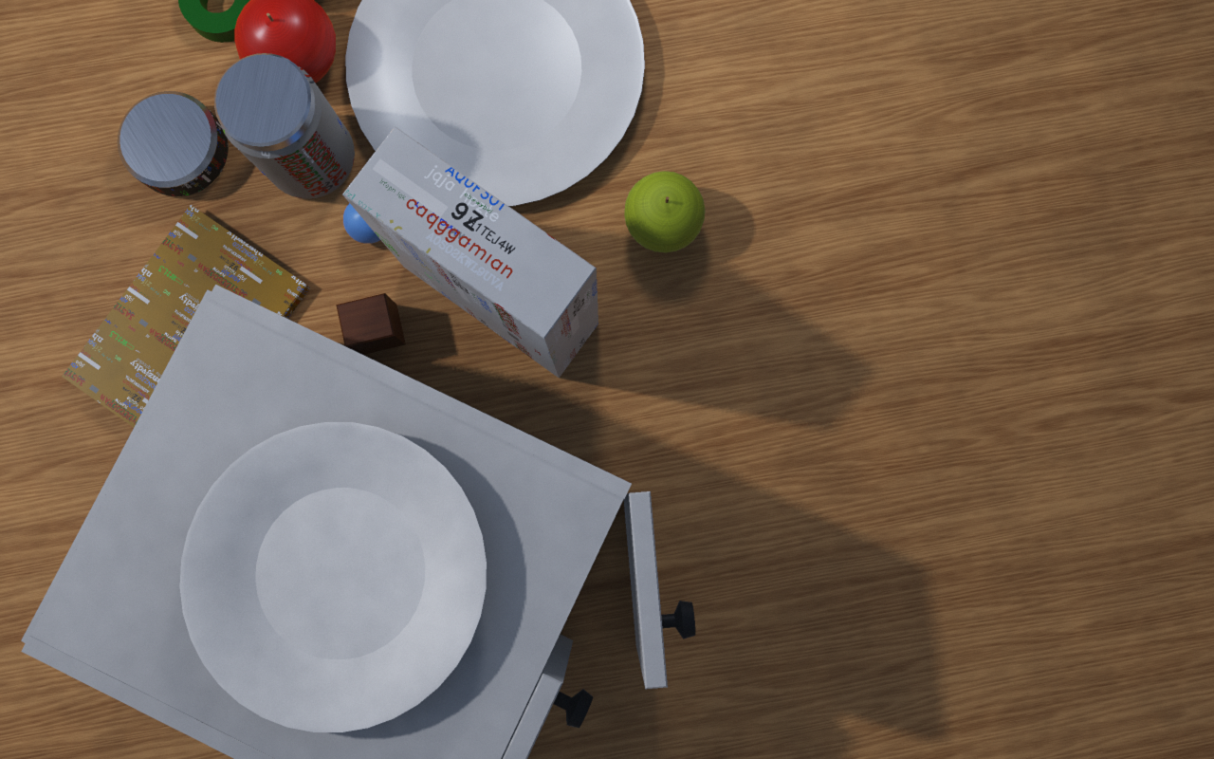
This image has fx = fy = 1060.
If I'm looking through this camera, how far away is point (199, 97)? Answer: ~94.0 centimeters.
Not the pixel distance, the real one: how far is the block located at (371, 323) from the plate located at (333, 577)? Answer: ~25.6 centimeters.
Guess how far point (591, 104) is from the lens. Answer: ~93.0 centimeters.
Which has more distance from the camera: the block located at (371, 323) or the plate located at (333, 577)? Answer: The block.
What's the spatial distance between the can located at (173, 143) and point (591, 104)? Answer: ~35.7 centimeters.
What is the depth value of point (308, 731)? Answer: ~66.7 centimeters.
